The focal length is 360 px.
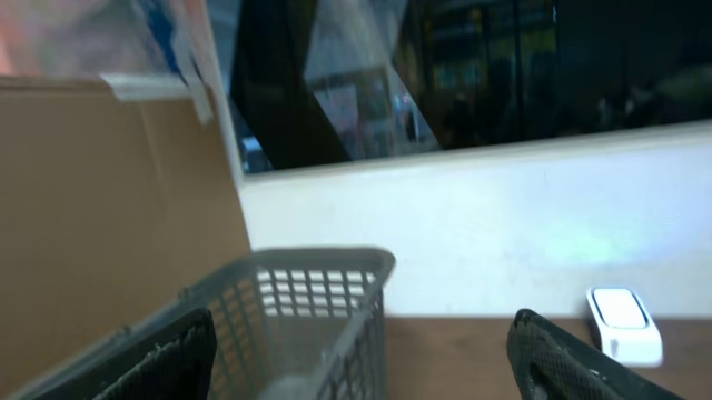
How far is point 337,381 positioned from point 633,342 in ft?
1.790

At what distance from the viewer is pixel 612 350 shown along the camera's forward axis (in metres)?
0.621

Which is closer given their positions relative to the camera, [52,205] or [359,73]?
[52,205]

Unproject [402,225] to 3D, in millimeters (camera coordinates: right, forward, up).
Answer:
(100, 832, -57)

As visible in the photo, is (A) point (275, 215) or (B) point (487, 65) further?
(A) point (275, 215)

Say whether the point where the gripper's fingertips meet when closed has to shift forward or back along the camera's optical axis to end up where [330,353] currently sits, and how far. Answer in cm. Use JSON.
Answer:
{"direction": "forward", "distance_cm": 24.6}

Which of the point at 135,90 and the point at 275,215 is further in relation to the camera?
the point at 275,215

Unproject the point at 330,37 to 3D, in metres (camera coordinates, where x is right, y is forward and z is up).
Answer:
(-0.062, 0.804, 0.364)

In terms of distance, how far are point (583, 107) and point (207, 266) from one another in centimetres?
84.4

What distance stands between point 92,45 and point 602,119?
92.6 centimetres

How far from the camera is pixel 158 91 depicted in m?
0.697

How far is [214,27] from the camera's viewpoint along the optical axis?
2.851ft

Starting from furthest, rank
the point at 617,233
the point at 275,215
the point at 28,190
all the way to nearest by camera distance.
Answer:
the point at 275,215, the point at 617,233, the point at 28,190

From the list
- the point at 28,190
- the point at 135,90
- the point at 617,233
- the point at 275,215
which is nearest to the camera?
the point at 28,190

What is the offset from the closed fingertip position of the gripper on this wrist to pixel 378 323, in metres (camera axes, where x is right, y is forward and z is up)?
(0.029, 0.401, -0.136)

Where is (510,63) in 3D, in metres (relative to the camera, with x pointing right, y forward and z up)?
(0.305, 0.723, 0.275)

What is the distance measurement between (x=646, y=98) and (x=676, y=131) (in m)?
0.081

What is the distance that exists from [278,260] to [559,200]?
565mm

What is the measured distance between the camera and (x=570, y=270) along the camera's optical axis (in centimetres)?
75.7

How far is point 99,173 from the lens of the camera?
57.1cm

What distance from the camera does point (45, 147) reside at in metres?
0.499

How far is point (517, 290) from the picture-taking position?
0.798 metres

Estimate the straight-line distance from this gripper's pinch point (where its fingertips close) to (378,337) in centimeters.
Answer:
43.5

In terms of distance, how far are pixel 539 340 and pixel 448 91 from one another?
2.469ft

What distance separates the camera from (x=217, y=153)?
852 millimetres

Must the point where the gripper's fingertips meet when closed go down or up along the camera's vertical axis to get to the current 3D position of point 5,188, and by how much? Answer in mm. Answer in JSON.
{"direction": "up", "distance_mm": 49}

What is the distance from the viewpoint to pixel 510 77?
28.72 inches
